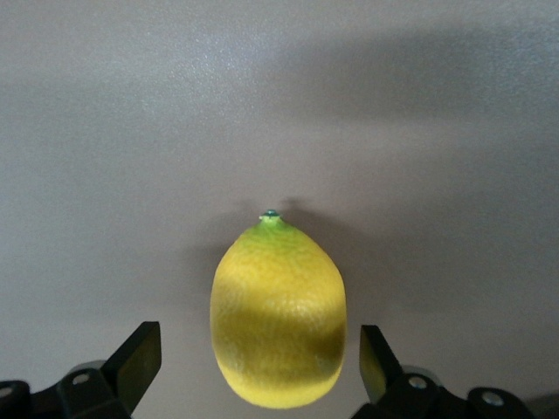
left-right and up-down from the gripper axis to the lemon at (278, 309): 9 mm to the right, 29 mm up
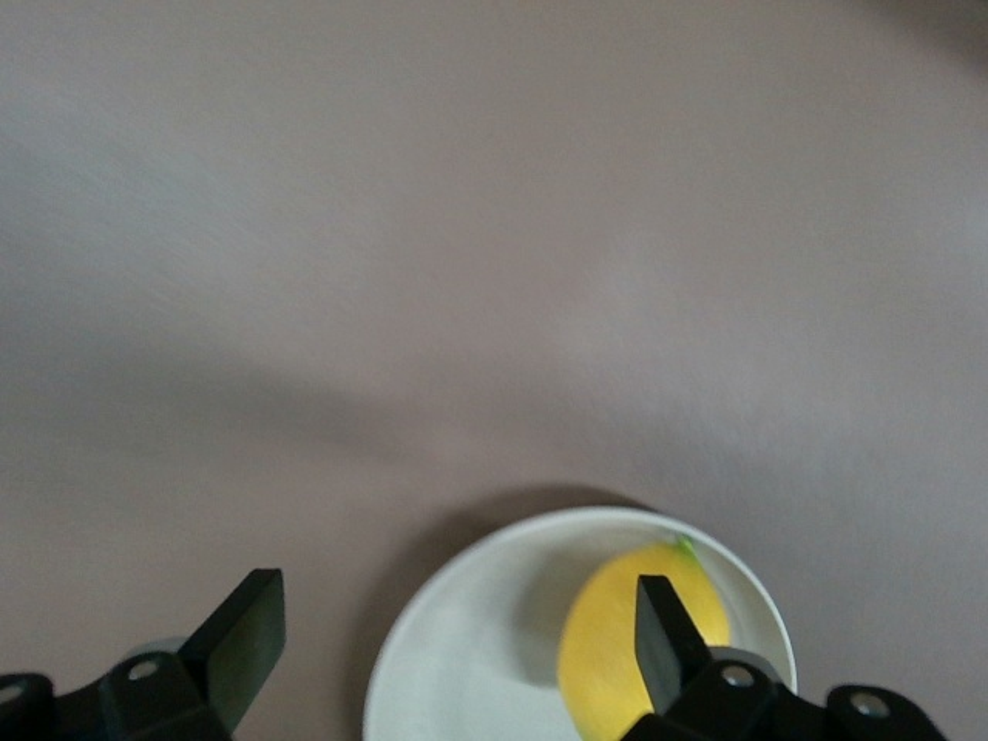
left-right and up-down from the gripper axis to the lemon at (609, 656): 53 mm to the right, 52 mm down
